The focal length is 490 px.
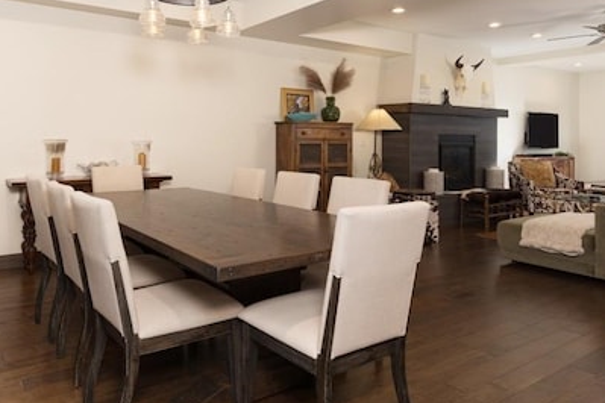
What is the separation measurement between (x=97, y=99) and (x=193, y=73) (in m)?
1.07

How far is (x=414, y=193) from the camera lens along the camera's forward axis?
586 centimetres

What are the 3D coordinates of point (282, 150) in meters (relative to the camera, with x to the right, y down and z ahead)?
(-0.24, -0.60, 5.70)

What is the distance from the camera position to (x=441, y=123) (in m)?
6.96

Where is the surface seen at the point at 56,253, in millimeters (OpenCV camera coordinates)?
(-1332, 282, 2577)

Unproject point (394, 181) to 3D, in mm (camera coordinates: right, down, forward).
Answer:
(1200, -286, 6559)

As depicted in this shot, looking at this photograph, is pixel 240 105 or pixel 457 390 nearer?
pixel 457 390

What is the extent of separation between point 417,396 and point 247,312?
3.06 feet

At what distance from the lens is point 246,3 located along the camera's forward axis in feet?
16.2

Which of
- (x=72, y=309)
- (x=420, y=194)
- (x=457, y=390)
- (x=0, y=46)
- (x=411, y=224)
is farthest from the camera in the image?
(x=420, y=194)

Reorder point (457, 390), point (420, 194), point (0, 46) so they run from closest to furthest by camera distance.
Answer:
1. point (457, 390)
2. point (0, 46)
3. point (420, 194)

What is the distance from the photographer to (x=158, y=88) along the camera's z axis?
488cm

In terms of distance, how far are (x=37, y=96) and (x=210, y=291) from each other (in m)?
3.09

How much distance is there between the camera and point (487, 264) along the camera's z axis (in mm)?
4866

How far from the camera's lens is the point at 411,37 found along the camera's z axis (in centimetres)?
658

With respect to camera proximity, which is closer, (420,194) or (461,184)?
(420,194)

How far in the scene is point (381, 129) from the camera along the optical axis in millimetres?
6332

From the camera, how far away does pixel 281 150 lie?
5730mm

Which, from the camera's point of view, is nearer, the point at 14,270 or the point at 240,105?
the point at 14,270

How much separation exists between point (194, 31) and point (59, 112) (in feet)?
6.82

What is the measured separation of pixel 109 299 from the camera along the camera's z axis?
1.84 m

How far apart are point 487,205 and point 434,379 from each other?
4.50 m

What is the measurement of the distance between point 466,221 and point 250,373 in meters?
5.65
